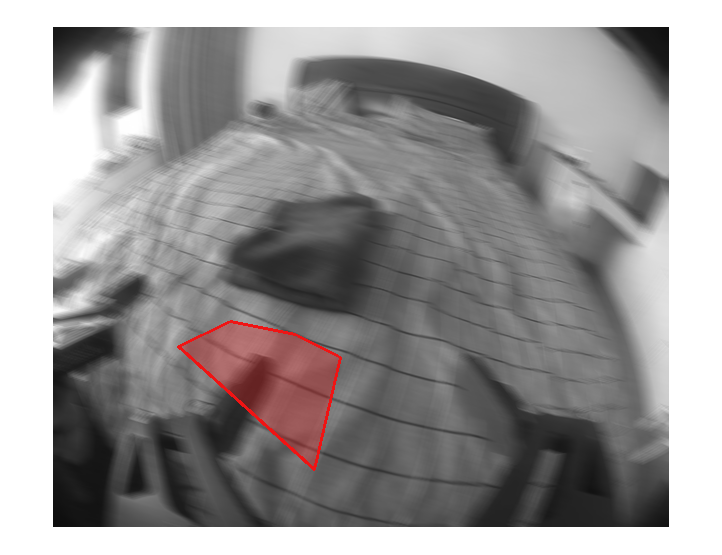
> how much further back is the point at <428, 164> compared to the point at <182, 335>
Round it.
55cm
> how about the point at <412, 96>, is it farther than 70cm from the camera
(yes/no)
yes
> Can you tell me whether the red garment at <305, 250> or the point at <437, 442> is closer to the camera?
the point at <437, 442>
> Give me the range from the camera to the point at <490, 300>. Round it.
33cm
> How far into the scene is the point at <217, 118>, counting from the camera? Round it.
146cm
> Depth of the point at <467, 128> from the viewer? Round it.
116cm
